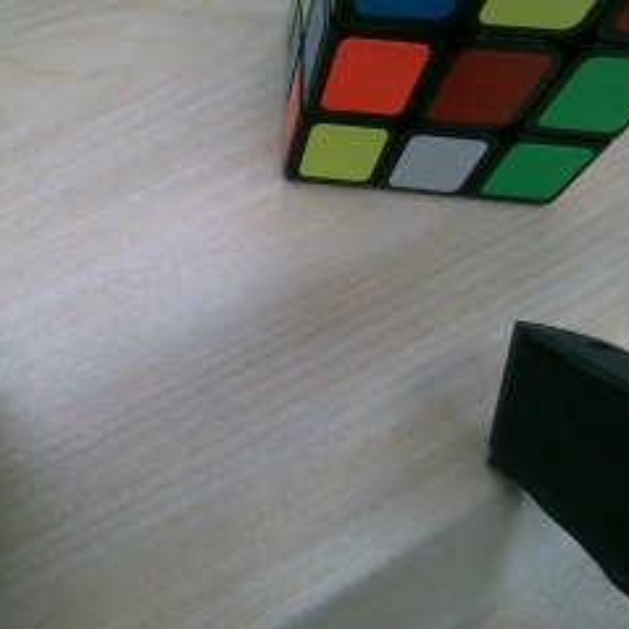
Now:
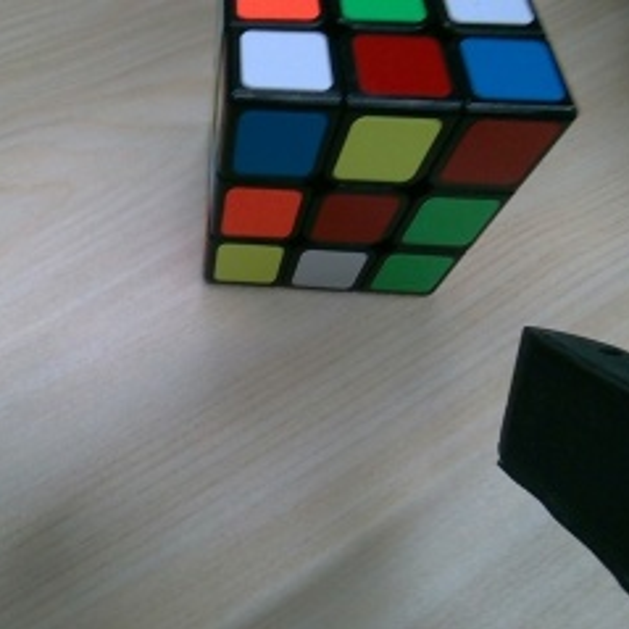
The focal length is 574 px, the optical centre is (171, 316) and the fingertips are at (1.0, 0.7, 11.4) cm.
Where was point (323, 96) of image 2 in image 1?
out of view
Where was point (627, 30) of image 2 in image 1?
out of view
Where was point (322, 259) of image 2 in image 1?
[431, 149]
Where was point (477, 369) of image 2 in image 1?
[607, 288]
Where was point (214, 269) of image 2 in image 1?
[300, 160]
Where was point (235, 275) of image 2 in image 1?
[324, 169]
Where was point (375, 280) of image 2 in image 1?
[488, 181]
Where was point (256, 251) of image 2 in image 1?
[356, 135]
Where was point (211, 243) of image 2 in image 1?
[302, 125]
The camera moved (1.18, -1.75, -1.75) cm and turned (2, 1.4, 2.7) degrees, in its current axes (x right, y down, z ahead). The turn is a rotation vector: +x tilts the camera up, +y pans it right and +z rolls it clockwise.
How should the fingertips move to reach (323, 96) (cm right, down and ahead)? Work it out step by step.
Match in image 1: out of view, so can't triangulate
Depth ~ 9.1 cm
Right of the camera = (x - centre x) * depth / focal length = (323 - 171) * 9.1 / 574 = 2.4 cm
Down from the camera = (y - centre y) * depth / focal length = (96 - 316) * 9.1 / 574 = -3.5 cm
From the fingertips = (right, down, depth) - fingertips = (2.4, -3.5, 9.1) - (1.0, 0.7, 11.4) = (1.4, -4.2, -2.3) cm
Is that point where the fingertips would close? no
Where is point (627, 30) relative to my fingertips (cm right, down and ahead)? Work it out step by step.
Match in image 1: out of view, so can't triangulate
Depth ~ 18.6 cm
Right of the camera ~ 15.0 cm
Down from the camera ~ -9.4 cm
From the fingertips = (right, down, depth) - fingertips = (15.0, -9.4, 18.6) - (1.0, 0.7, 11.4) = (14.0, -10.1, 7.2) cm
Is that point where the fingertips would close? no
